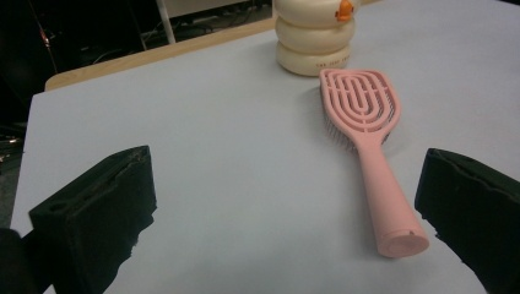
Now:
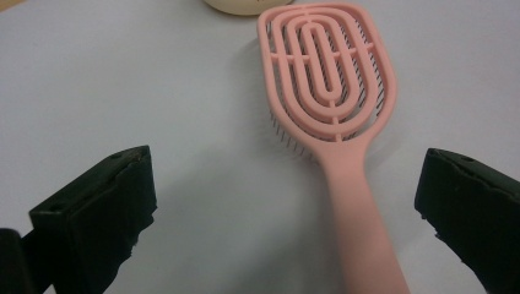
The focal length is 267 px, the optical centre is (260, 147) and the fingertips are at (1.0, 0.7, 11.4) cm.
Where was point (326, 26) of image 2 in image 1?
[360, 79]
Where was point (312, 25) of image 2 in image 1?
[351, 78]
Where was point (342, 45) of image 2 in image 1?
[369, 88]
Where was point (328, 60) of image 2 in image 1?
[360, 94]
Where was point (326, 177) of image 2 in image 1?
[358, 149]
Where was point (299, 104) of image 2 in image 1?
[344, 112]
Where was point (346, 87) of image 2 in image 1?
[371, 106]
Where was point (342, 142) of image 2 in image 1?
[368, 133]
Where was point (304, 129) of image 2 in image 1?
[346, 123]
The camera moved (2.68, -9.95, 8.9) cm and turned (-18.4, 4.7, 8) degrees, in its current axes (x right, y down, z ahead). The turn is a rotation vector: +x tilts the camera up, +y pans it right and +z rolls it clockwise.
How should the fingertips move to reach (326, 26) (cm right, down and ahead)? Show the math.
Same point in image 1: (360, 79)
Lens distortion: small
With the camera's turn undone = (360, 79) rotated by (18.4, -4.7, -8) degrees = (331, -35)
Disparity in y = -35 - 26 = -61 px
Pixels from centre = -35 - 147 = -182 px
Depth = (focal length * move down - pixels from centre * move ahead) / disparity = (267 * (-9.95) - (-182) * 8.9) / (-61) = (-2656.65 - (-1619.8)) / (-61) = -1036.85 / (-61) = 17.0 cm
Right of the camera = (x - centre x) * depth / focal length = (326 - 260) * 17.0 / 267 = 4.2 cm
Down from the camera = (y - centre y) * depth / focal length = (26 - 147) * 17.0 / 267 = -7.7 cm
From the fingertips = (right, down, depth) - fingertips = (4.2, -7.7, 17.0) - (1.0, 0.7, 11.4) = (3.2, -8.4, 5.6) cm
Between the fingers? no
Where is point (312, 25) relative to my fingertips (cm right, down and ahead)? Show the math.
Same point in image 1: (351, 78)
Lens distortion: small
With the camera's turn undone = (351, 78) rotated by (18.4, -4.7, -8) degrees = (321, -35)
Disparity in y = -35 - 25 = -60 px
Pixels from centre = -35 - 147 = -182 px
Depth = (focal length * move down - pixels from centre * move ahead) / disparity = (267 * (-9.95) - (-182) * 8.9) / (-60) = (-2656.65 - (-1619.8)) / (-60) = -1036.85 / (-60) = 17.3 cm
Right of the camera = (x - centre x) * depth / focal length = (312 - 260) * 17.3 / 267 = 3.4 cm
Down from the camera = (y - centre y) * depth / focal length = (25 - 147) * 17.3 / 267 = -7.9 cm
From the fingertips = (right, down, depth) - fingertips = (3.4, -7.9, 17.3) - (1.0, 0.7, 11.4) = (2.4, -8.6, 5.9) cm
Between the fingers? no
